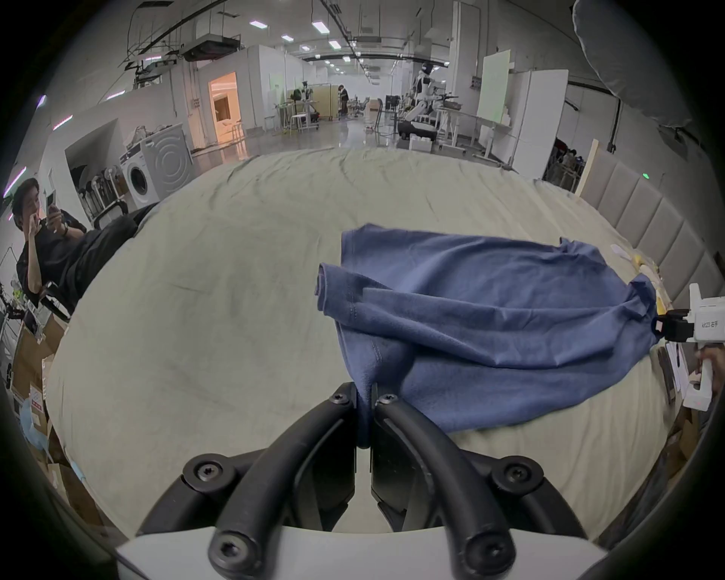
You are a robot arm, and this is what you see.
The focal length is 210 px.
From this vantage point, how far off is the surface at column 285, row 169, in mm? About 568 mm.
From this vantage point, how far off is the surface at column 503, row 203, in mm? About 456 mm.
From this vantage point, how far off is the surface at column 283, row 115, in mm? About 4461 mm.
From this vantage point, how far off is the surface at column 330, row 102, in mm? About 4879 mm.
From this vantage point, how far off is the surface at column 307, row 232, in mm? About 328 mm.
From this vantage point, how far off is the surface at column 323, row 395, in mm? About 171 mm.
